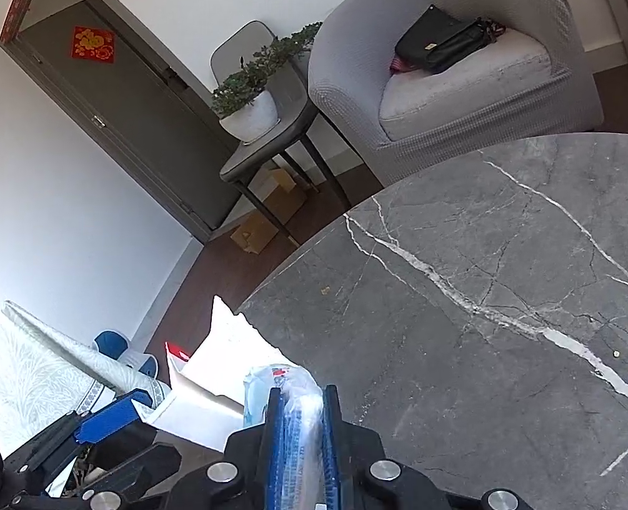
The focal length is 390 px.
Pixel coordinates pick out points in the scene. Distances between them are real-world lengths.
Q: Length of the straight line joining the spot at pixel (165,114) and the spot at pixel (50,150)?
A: 872 mm
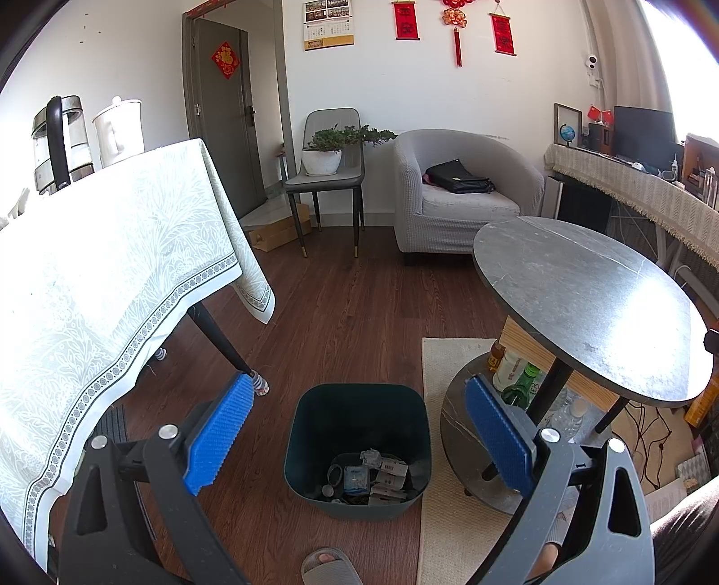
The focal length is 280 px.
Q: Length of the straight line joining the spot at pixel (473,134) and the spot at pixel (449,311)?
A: 1119 mm
